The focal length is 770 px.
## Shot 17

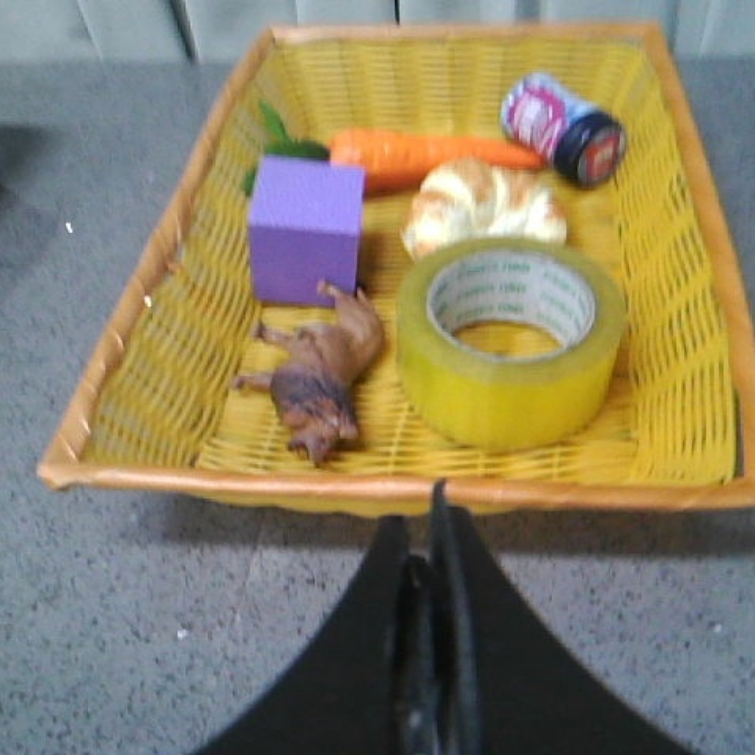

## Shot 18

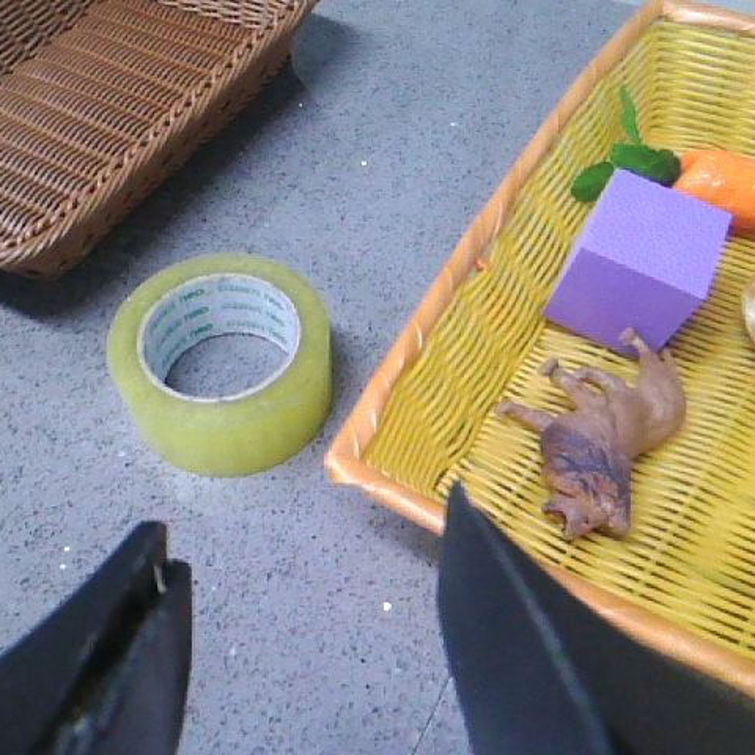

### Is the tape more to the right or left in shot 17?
right

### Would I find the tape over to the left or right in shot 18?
left

